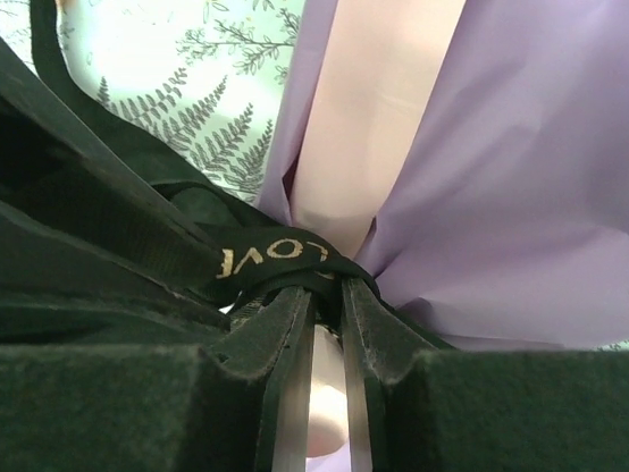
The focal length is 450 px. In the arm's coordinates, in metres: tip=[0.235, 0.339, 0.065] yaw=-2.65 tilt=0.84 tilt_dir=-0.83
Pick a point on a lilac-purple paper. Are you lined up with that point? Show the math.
Lilac-purple paper: pixel (536, 218)
Where the gripper would land if it went straight down: (327, 280)
Gap right in the image ≈ 0.066 m
Gap up in the image ≈ 0.020 m
Image right, in the arm's axes = (cos(yaw), sin(yaw)) = (cos(-2.65), sin(-2.65)) = (-0.882, -0.472)
Image up, in the arm's axes = (-sin(yaw), cos(yaw)) = (0.472, -0.882)
Move = gap right * image right + gap up * image up = 0.066 * (-0.882, -0.472) + 0.020 * (0.472, -0.882) = (-0.049, -0.049) m
New position = tip + move = (0.235, 0.339) + (-0.049, -0.049) = (0.186, 0.290) m
Distance to move = sqrt((-0.049)^2 + (-0.049)^2) = 0.069 m
Lined up (within 0.02 m)? 0.069 >= 0.02, so no
